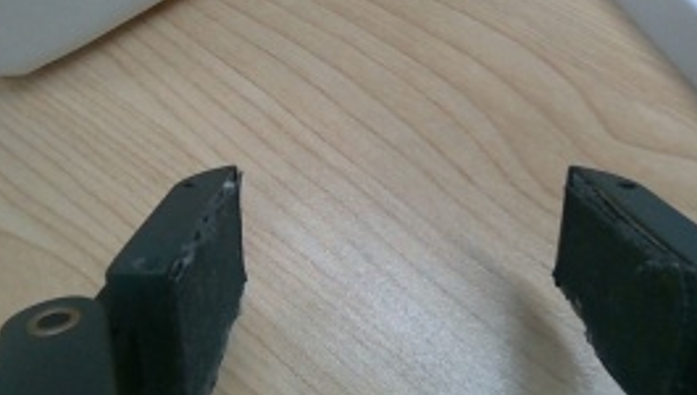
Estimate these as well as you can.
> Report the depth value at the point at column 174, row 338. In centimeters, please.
Close to 6.9 centimeters.
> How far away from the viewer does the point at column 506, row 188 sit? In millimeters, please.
The point at column 506, row 188 sits about 133 millimeters away.
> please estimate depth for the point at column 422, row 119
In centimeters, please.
Its depth is about 14.4 centimeters.
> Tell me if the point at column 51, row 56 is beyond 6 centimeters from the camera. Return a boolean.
true
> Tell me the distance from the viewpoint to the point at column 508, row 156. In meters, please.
About 0.138 meters from the camera.
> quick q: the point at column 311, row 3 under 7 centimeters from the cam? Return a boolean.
false
